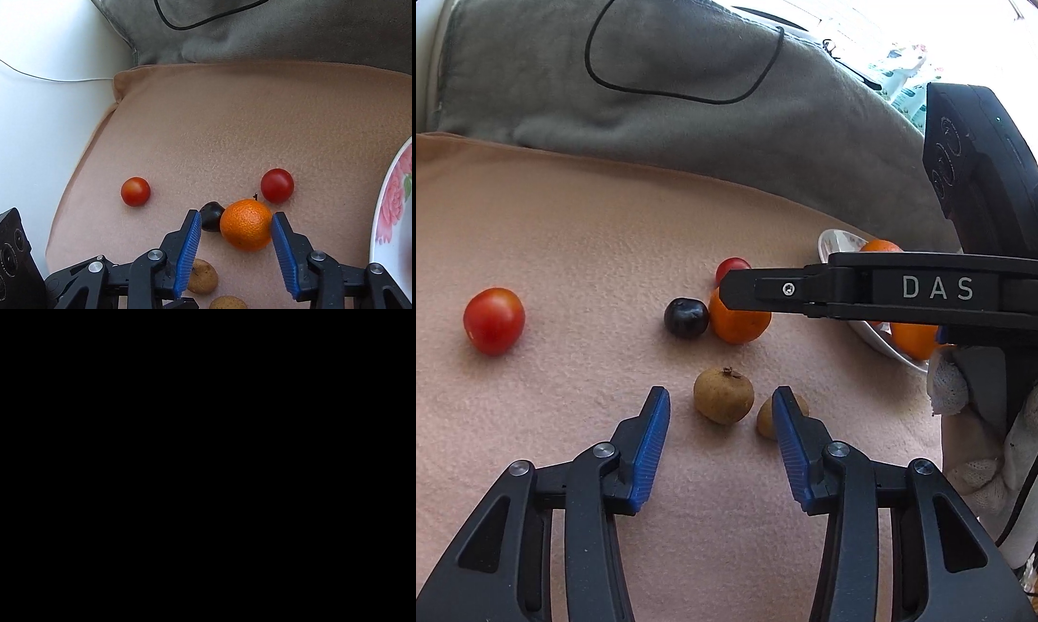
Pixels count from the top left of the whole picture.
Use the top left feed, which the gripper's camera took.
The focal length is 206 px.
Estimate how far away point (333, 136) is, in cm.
15.6
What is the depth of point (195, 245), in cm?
10.1
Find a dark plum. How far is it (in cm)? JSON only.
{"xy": [211, 218], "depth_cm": 14.9}
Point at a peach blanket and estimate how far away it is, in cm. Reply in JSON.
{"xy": [266, 127], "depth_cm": 18.7}
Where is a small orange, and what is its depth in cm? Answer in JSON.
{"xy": [246, 225], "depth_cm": 12.1}
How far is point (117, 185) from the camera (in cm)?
23.9
